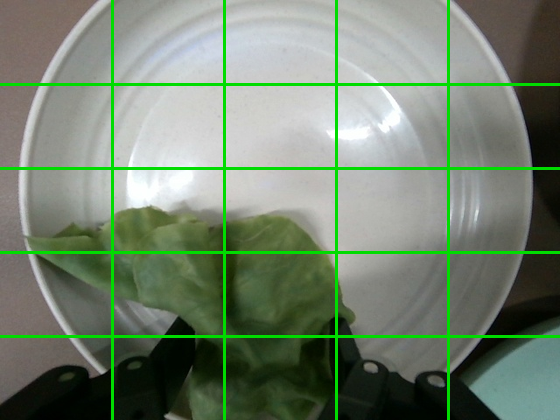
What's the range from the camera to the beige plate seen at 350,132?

147 mm

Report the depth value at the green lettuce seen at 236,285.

124 mm

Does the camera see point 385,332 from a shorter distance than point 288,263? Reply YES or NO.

NO

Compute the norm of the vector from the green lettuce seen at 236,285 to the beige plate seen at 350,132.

80 mm

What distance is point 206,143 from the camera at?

146 mm

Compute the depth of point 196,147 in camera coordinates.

146 mm

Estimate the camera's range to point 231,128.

146 mm

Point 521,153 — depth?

130 mm

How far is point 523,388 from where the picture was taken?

161 mm

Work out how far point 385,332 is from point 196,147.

118 mm

